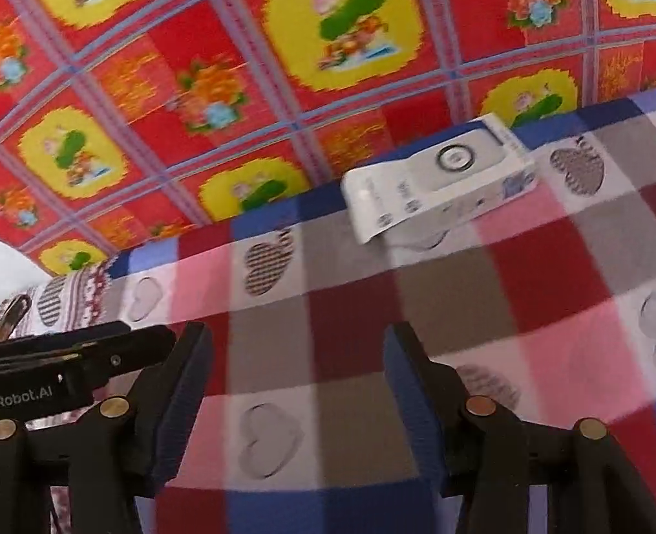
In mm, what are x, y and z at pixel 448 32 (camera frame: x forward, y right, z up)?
(272, 101, 185)

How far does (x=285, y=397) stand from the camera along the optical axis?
286 mm

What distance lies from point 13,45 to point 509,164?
1.435 ft

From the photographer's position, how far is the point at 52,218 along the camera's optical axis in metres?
0.41

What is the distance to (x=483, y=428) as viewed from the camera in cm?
7.1

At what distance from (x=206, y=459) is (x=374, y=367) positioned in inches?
5.84

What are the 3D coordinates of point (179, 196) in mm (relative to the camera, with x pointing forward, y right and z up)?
(399, -158, 73)

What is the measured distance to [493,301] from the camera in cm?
26.6

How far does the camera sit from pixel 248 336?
329 mm

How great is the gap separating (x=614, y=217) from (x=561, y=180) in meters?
0.06

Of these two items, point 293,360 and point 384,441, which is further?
point 293,360

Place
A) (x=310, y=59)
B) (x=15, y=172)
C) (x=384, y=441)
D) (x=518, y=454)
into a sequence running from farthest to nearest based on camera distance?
(x=15, y=172), (x=310, y=59), (x=384, y=441), (x=518, y=454)

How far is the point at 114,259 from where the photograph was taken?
1.513ft

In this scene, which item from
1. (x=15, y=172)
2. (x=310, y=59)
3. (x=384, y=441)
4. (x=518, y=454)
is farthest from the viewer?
(x=15, y=172)

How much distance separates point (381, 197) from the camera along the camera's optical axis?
0.32 metres

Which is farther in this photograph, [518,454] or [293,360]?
[293,360]

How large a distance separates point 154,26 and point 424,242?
10.92 inches

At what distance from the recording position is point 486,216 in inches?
12.03

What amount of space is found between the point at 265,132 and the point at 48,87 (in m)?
0.21

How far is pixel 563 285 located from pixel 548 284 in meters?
0.01

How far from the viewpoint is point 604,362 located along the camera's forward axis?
21.0 centimetres

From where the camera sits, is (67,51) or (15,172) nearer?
(67,51)

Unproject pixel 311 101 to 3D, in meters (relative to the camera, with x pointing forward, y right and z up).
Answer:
(0.321, -0.013, 0.141)
